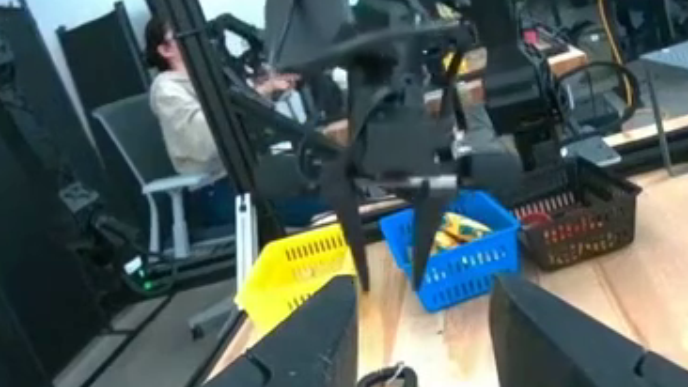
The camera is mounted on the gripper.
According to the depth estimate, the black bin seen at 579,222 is 528 mm from the camera.
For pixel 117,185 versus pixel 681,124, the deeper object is pixel 117,185.
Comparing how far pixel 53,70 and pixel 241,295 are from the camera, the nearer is pixel 241,295.
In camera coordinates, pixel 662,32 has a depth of 3565 mm.
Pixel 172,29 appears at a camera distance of 740 mm.
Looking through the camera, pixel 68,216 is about 843 mm away.
